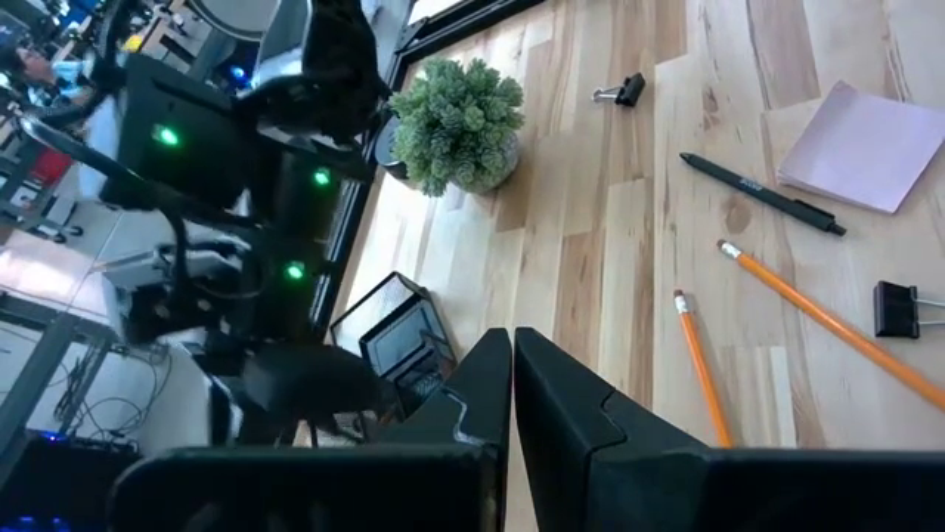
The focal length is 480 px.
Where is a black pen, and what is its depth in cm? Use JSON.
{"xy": [799, 209], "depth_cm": 34.6}
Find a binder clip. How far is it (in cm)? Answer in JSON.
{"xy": [897, 302], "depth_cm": 29.0}
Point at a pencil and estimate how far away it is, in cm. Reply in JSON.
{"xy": [910, 377], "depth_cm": 27.5}
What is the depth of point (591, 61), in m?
0.557
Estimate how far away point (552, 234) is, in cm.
47.6
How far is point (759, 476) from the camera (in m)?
0.035
